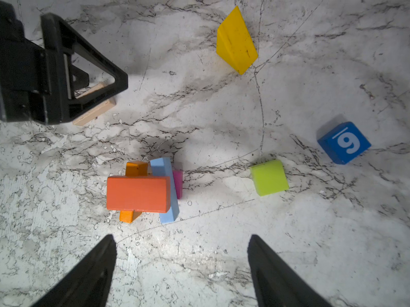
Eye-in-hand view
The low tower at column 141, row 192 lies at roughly 158mm from the camera.
